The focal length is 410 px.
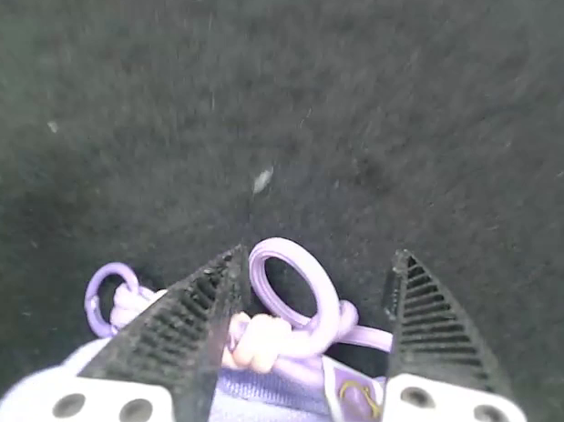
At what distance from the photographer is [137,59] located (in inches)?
6.15

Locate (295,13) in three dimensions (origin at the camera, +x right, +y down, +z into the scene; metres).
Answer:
(0.006, -0.080, 0.166)

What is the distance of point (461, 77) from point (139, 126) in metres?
0.132

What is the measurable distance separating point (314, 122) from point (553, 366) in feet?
0.447

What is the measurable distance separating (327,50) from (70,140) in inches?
4.13

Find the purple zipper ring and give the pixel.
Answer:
(279, 246)

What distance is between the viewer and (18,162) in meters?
0.148

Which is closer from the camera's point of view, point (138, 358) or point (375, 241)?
point (138, 358)

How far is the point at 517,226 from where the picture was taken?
17.0cm

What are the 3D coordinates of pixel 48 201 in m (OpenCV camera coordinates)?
(-0.084, -0.003, 0.148)

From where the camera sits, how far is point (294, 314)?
6.11 inches

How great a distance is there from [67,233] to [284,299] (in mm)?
83

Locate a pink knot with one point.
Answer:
[259, 341]

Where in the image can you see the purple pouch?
(262, 390)

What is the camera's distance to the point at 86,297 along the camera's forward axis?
14.7 cm

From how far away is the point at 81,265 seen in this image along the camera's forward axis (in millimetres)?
148

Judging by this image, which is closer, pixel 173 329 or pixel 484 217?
pixel 173 329

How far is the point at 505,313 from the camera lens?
0.546 ft

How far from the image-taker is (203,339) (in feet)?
0.325

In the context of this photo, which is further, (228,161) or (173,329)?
(228,161)
